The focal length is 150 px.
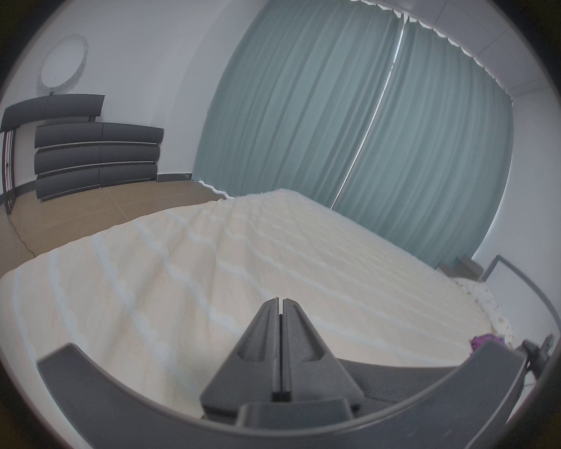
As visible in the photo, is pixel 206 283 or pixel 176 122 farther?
pixel 176 122

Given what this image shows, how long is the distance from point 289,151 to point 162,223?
126.7cm

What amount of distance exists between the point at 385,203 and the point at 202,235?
1.35 metres

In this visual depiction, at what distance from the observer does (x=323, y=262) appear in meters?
0.34

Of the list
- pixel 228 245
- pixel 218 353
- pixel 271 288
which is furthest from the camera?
pixel 228 245

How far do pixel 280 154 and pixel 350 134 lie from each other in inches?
24.89

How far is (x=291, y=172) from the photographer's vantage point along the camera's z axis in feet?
4.35

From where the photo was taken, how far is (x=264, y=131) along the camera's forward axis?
1295 mm

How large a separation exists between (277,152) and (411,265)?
4.345ft

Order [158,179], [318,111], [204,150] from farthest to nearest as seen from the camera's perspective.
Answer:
[204,150], [158,179], [318,111]

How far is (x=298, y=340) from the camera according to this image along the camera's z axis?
0.190 ft

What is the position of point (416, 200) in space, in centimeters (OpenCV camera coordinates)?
(115.9, -19.9, 100.5)

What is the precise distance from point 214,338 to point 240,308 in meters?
0.05

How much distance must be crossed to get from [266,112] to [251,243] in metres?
1.43

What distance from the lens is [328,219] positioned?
0.72m

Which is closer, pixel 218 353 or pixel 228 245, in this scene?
pixel 218 353

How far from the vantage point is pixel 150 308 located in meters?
0.11

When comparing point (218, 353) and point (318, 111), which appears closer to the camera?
point (218, 353)

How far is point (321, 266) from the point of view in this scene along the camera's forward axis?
0.32 meters

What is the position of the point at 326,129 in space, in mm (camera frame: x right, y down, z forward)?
(389, -794, 1112)

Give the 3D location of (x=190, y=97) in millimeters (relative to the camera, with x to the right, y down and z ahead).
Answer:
(-902, -1266, 1091)

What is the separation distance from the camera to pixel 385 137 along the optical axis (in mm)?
963

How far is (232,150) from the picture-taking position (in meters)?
1.46
